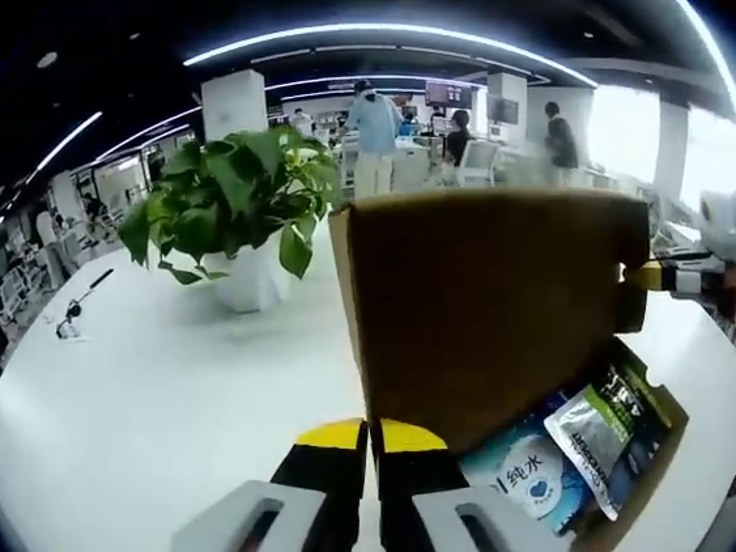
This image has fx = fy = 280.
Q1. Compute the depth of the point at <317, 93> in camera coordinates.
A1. 4.95 meters.

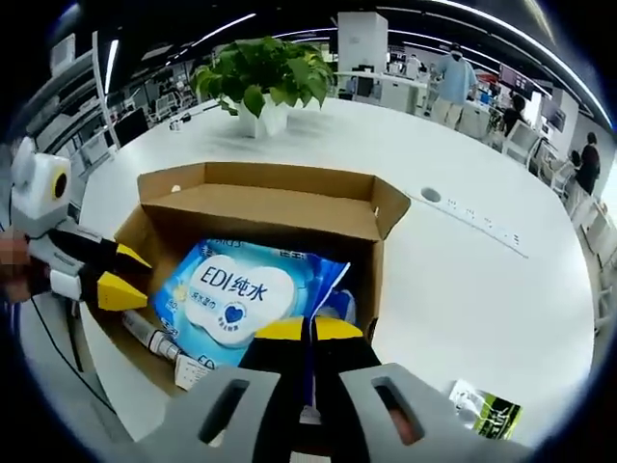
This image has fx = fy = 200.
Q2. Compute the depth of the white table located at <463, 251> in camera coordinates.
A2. 0.24 meters.

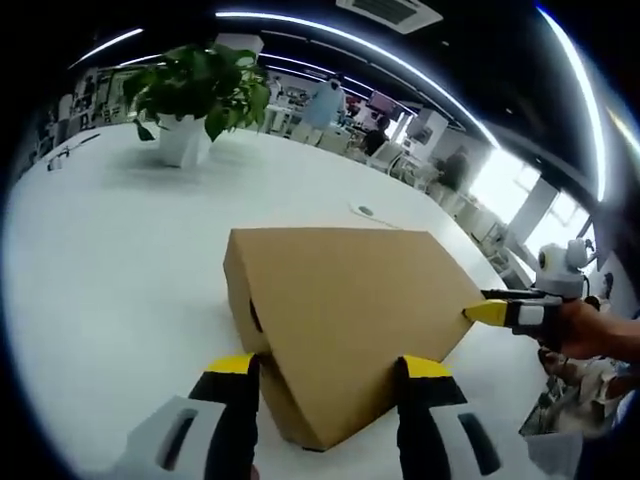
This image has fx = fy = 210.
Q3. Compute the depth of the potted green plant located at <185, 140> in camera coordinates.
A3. 0.32 meters.

